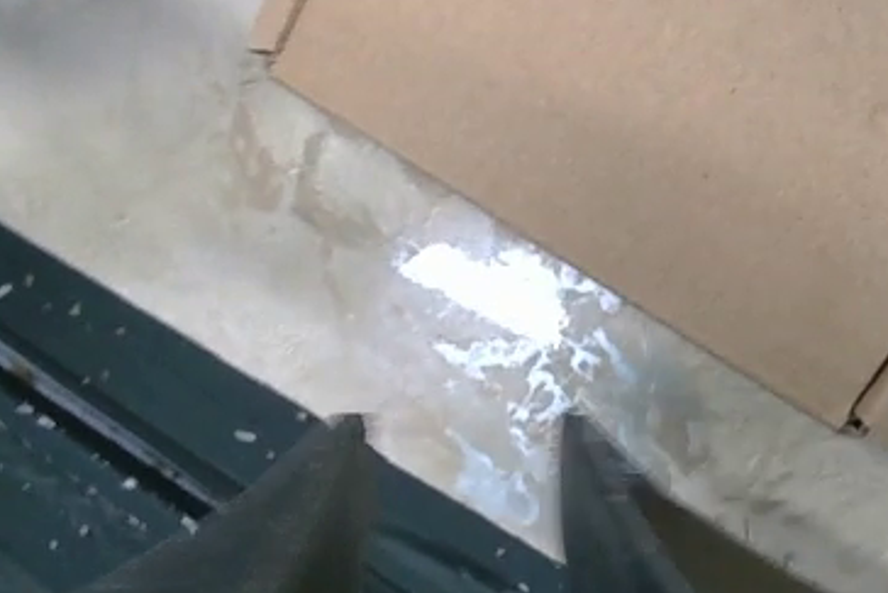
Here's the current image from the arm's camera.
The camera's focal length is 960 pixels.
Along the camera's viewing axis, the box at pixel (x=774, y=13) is 12.4 cm out.
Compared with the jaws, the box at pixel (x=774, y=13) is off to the right.
